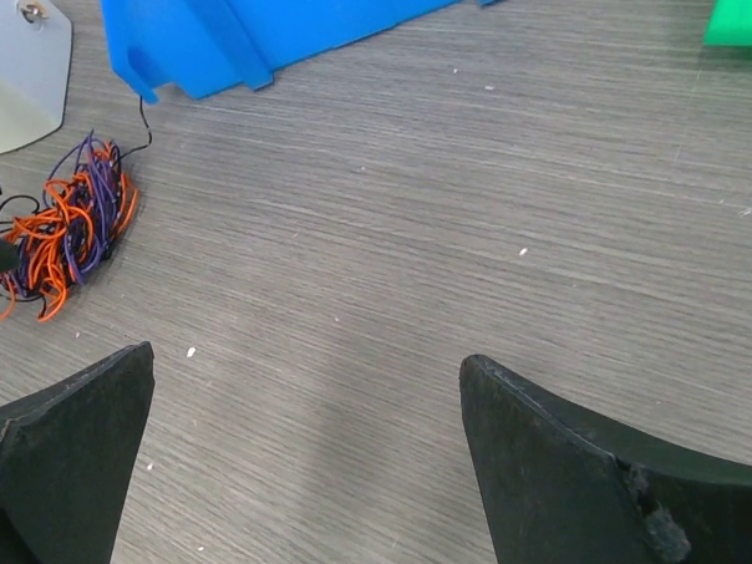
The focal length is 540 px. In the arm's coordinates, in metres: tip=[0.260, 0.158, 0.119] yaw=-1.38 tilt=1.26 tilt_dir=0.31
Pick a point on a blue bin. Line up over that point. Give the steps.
Blue bin: at (199, 44)
Going straight down, the gripper lands at: (389, 414)
Gap right in the picture ≈ -0.084 m
Gap up in the picture ≈ 0.194 m
Picture right, in the arm's axes = (cos(yaw), sin(yaw)) = (cos(-1.38), sin(-1.38)) = (0.190, -0.982)
Picture up, in the arm's axes = (-sin(yaw), cos(yaw)) = (0.982, 0.190)
Move = gap right × picture right + gap up × picture up = -0.084 × (0.190, -0.982) + 0.194 × (0.982, 0.190) = (0.175, 0.119) m
New position = tip + move = (0.260, 0.158) + (0.175, 0.119) = (0.435, 0.277) m
Length of the move = √(0.175² + 0.119²) = 0.212 m
Lined up already (within 0.02 m)? 0.212 ≥ 0.02, so no
